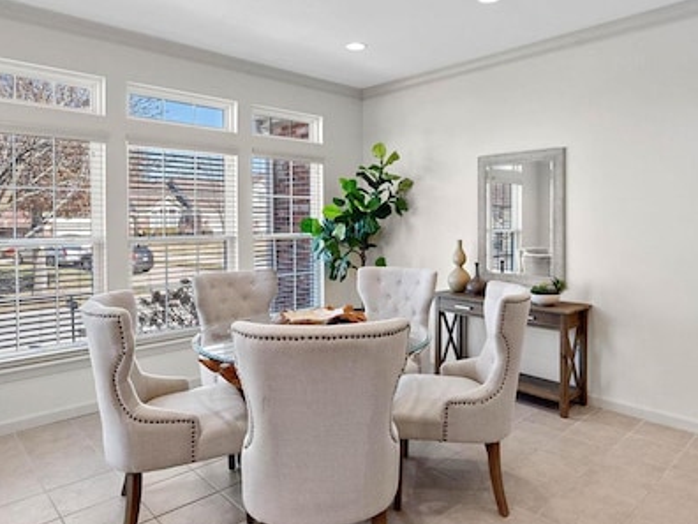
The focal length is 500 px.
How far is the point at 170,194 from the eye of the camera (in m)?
4.20

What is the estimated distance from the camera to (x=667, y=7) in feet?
9.93

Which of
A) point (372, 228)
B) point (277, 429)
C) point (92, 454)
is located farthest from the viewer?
point (372, 228)

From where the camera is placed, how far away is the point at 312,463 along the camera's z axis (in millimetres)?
1732

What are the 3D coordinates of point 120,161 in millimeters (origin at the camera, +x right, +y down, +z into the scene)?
(-1693, -772, 3864)

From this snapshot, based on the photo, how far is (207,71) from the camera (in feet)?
13.9

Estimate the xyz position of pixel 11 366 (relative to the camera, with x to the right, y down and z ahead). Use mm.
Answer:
(-2194, 661, 3562)

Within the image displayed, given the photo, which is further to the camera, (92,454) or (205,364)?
(92,454)

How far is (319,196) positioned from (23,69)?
2.62 metres

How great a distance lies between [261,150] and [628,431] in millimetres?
3694

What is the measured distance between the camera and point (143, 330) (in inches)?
164

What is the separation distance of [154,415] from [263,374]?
803 mm

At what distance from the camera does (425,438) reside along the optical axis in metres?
2.41

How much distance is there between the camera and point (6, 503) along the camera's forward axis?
2734 mm

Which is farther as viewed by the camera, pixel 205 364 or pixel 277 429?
pixel 205 364

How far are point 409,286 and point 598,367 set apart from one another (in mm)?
1563

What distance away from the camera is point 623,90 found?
11.0 feet

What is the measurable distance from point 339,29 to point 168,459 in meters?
2.98

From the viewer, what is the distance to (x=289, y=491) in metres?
1.77

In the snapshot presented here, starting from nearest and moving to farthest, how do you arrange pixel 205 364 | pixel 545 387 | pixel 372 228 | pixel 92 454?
1. pixel 205 364
2. pixel 92 454
3. pixel 545 387
4. pixel 372 228

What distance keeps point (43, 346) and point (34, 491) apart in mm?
1183

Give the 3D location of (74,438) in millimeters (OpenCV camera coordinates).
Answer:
(-1735, 1110, 3483)

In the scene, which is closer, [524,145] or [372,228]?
[524,145]
